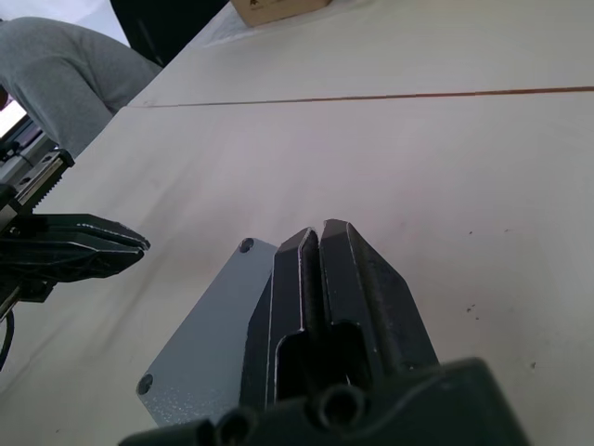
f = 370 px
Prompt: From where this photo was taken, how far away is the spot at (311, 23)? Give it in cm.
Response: Approx. 41.2 centimeters

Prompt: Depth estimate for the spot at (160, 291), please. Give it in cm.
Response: Approx. 23.2 centimeters

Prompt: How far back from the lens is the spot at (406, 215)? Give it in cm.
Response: Approx. 18.3 centimeters

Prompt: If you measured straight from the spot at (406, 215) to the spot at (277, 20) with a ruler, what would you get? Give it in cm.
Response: Approx. 38.7 centimeters

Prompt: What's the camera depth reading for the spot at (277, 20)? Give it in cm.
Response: Approx. 46.3 centimeters

